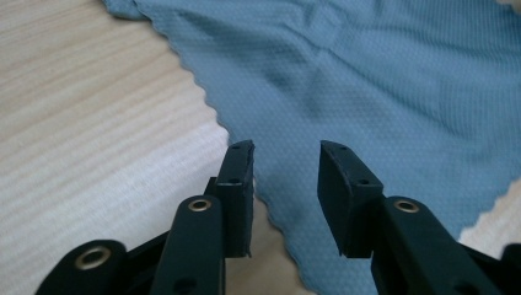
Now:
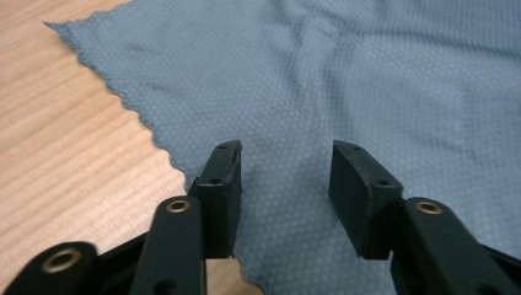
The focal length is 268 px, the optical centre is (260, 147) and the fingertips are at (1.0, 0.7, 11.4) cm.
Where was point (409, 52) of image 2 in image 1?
[398, 45]
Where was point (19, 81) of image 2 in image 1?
[66, 49]
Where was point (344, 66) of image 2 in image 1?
[344, 53]
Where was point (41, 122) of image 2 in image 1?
[90, 89]
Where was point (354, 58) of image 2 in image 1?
[353, 46]
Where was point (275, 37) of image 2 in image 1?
[288, 16]
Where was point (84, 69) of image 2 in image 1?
[129, 44]
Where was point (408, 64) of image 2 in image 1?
[396, 56]
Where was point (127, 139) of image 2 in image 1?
[173, 111]
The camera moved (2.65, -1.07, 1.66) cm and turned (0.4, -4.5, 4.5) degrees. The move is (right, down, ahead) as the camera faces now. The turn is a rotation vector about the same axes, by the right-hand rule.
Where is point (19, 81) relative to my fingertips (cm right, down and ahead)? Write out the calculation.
Same point in image 1: (66, 49)
Lens distortion: small
Corrected for the turn = (66, 49) rotated by (-0.4, 4.5, -4.5) degrees = (90, 70)
Shift in x = 90 - 19 = 71 px
Pixels from centre = 90 - 260 = -170 px
Depth = (focal length * move right - pixels from centre * move ahead) / shift = (268 * 2.65 - (-170) * 1.66) / 71 = (710.2 - (-282.2)) / 71 = 992.4 / 71 = 14.0 cm
Right of the camera ≈ -12.8 cm
Down from the camera ≈ -3.5 cm
From the fingertips = (right, down, depth) - fingertips = (-12.8, -3.5, 14.0) - (1.0, 0.7, 11.4) = (-13.8, -4.2, 2.6) cm
Is that point where the fingertips would close? no
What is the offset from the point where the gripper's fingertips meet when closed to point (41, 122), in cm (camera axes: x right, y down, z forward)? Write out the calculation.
Same point in image 1: (90, 89)
Lens distortion: small
Corrected for the turn = (90, 89) rotated by (-0.4, 4.5, -4.5) degrees = (115, 106)
Shift in x = 115 - 41 = 74 px
Pixels from centre = 115 - 260 = -145 px
Depth = (focal length * move right - pixels from centre * move ahead) / shift = (268 * 2.65 - (-145) * 1.66) / 74 = (710.2 - (-240.7)) / 74 = 950.9 / 74 = 12.8 cm
Right of the camera ≈ -10.6 cm
Down from the camera ≈ -1.2 cm
From the fingertips = (right, down, depth) - fingertips = (-10.6, -1.2, 12.8) - (1.0, 0.7, 11.4) = (-11.6, -1.9, 1.4) cm
Is that point where the fingertips would close? no
